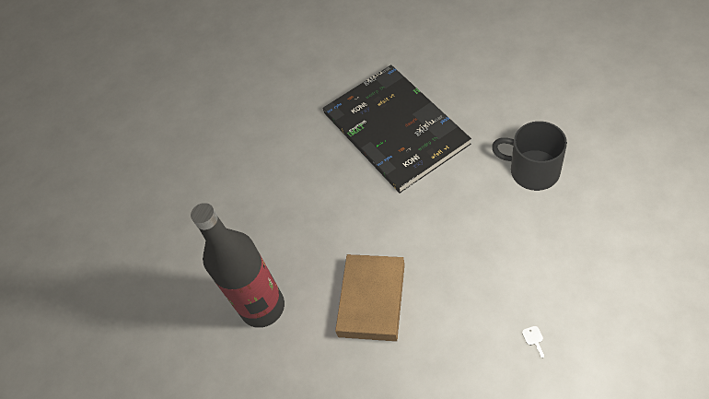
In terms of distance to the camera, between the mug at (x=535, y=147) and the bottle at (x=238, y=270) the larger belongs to the mug.
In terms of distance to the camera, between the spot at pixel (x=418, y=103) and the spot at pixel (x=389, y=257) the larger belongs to the spot at pixel (x=418, y=103).
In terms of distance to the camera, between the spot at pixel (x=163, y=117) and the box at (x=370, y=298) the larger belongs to the spot at pixel (x=163, y=117).
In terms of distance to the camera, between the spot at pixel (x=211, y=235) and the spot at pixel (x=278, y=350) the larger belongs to the spot at pixel (x=278, y=350).
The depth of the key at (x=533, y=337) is 101.1 centimeters.
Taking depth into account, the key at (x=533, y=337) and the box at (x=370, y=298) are 25.8 centimeters apart.
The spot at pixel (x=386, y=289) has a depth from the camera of 105.8 centimeters.
